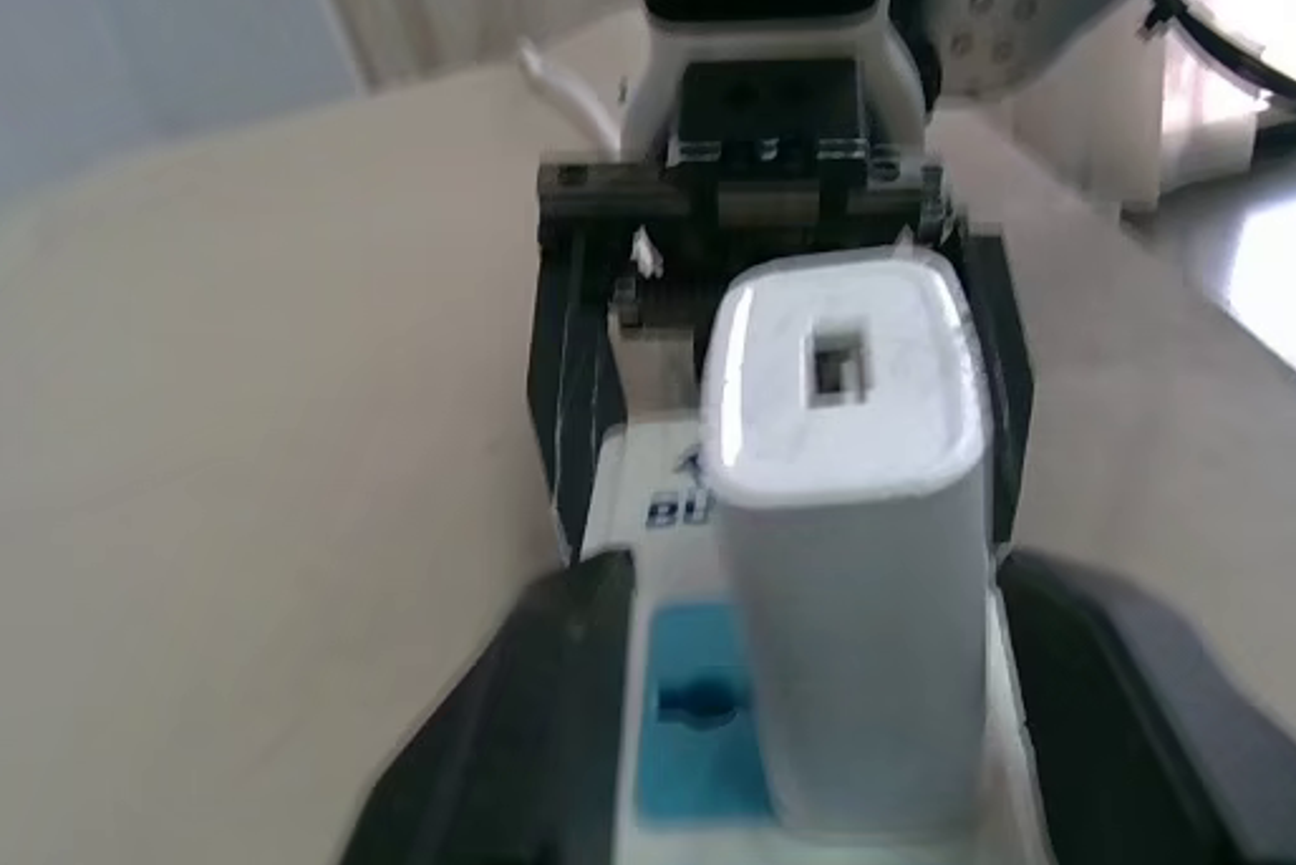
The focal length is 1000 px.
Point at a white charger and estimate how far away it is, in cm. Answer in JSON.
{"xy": [845, 545], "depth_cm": 8.4}
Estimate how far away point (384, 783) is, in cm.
7.3
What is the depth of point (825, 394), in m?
0.098
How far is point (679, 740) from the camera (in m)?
0.112
